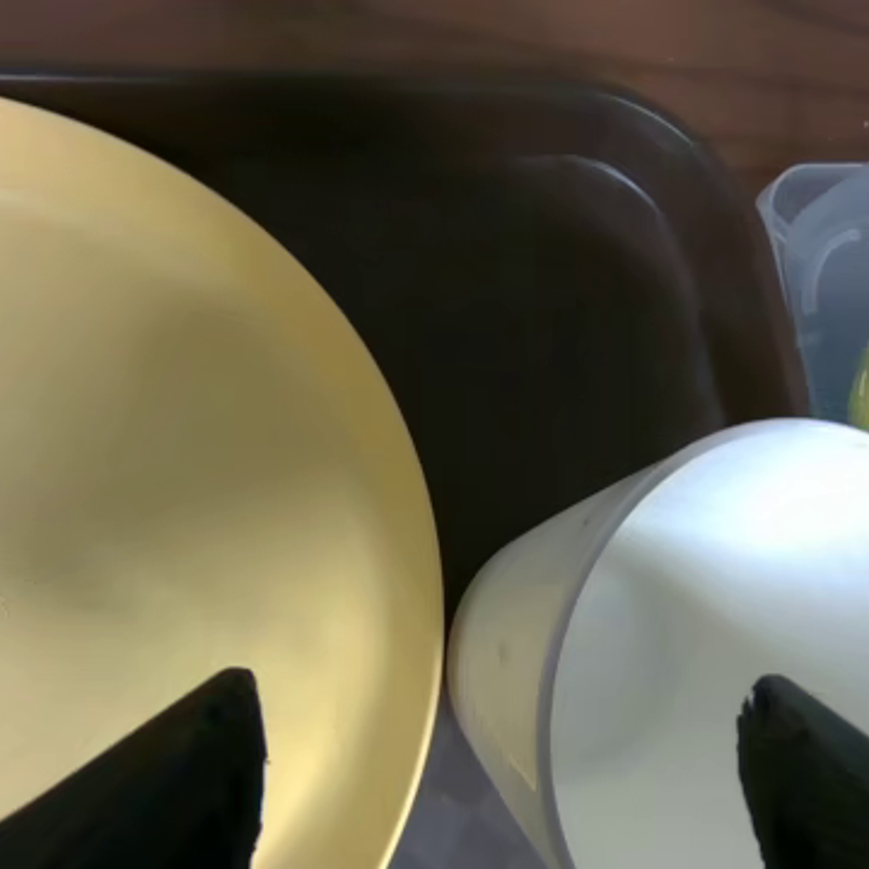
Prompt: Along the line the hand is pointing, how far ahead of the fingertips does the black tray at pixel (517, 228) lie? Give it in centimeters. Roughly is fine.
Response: 12 cm forward.

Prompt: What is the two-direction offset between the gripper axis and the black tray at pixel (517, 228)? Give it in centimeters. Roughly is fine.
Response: Correction is 0 cm to the right and 3 cm up.

